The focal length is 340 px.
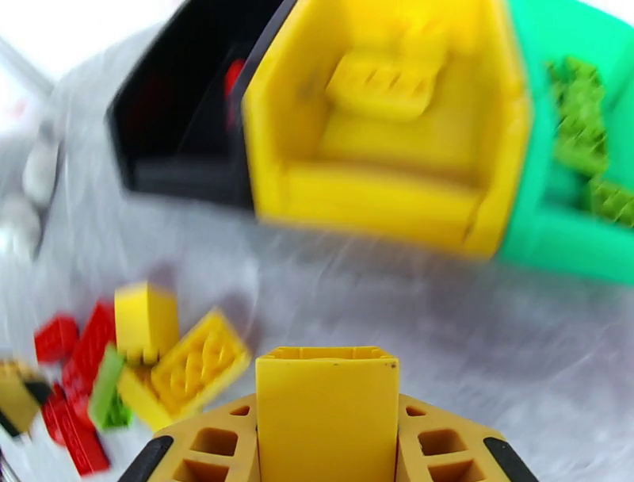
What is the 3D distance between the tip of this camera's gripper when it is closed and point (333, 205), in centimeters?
9.4

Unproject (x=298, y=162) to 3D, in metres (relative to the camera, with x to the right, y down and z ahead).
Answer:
(-0.015, -0.044, 0.180)

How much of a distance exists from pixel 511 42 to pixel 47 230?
444 millimetres

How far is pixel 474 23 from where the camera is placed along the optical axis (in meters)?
0.18

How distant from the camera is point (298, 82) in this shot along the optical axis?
16.1 cm

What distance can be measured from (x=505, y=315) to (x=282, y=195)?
132 millimetres

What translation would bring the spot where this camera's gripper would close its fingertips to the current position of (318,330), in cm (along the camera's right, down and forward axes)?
(-0.6, -0.1, 8.9)

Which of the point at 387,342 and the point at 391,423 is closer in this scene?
the point at 391,423

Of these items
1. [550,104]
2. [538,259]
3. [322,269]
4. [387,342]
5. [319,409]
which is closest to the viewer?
[319,409]

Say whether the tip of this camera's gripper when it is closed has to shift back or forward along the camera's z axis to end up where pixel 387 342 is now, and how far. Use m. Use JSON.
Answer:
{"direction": "forward", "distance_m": 0.079}

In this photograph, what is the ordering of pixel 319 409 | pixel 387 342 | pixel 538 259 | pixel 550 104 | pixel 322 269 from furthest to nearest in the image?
pixel 322 269, pixel 387 342, pixel 538 259, pixel 550 104, pixel 319 409

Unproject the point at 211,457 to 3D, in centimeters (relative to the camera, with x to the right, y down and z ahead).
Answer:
(-2.3, 4.4, 5.5)

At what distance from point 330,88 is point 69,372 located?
29.2cm

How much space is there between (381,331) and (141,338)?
0.14 metres

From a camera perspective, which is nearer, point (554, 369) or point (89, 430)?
point (554, 369)

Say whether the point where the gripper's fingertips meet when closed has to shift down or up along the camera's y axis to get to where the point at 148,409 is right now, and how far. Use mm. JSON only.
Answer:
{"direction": "down", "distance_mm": 47}

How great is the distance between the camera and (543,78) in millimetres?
105

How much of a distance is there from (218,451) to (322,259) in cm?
13.5

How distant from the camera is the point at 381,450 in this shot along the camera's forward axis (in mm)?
61

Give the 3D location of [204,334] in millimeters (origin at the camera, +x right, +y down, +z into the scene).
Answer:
(-67, 50, 171)

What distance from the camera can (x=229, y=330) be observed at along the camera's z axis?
0.17 metres

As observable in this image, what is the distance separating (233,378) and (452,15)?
28.0 centimetres

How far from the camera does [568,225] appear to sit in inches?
4.62

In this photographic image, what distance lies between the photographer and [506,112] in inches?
4.35

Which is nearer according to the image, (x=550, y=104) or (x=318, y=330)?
(x=550, y=104)

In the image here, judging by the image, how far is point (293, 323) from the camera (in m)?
0.18

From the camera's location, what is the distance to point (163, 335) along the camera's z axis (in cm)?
18.1
